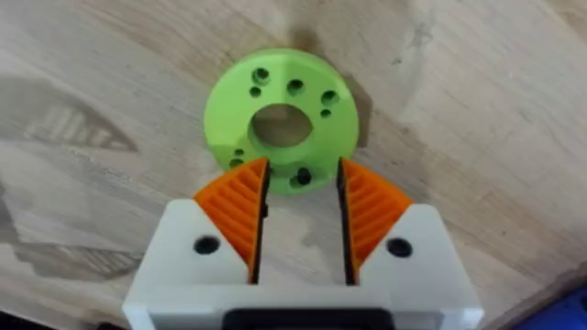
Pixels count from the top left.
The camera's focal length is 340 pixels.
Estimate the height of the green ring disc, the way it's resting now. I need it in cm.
3 cm

